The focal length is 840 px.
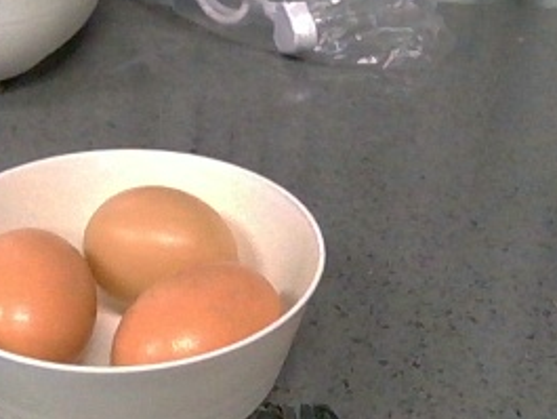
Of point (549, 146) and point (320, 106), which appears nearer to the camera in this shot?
point (549, 146)

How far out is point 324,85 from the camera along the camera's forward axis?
1.634 feet

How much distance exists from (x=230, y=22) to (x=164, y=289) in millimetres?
360

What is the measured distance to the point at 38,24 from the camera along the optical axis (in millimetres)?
439

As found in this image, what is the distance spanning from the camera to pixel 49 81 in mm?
478

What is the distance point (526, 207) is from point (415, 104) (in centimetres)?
12.2

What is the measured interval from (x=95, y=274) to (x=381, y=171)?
177mm

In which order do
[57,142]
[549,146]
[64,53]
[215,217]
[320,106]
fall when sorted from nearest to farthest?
[215,217]
[57,142]
[549,146]
[320,106]
[64,53]

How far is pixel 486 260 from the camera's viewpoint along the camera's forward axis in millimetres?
338

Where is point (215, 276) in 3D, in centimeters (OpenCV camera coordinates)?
(-1.8, 1.9, 23.5)

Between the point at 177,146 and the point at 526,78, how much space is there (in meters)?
0.236

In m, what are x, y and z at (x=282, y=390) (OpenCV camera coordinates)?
(0.001, 0.057, 0.262)

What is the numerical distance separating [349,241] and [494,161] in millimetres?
114

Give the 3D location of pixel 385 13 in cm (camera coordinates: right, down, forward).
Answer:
(6.5, -12.0, 52.5)

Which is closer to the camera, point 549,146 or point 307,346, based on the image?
point 307,346

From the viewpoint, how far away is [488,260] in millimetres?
338

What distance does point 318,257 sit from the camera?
0.241 metres

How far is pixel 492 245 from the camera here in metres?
0.348

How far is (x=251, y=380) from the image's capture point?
0.724ft

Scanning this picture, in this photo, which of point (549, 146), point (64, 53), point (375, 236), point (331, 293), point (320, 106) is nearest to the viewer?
point (331, 293)

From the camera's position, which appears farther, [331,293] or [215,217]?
[331,293]

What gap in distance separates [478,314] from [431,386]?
4.7cm

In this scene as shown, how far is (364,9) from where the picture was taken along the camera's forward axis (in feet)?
1.713
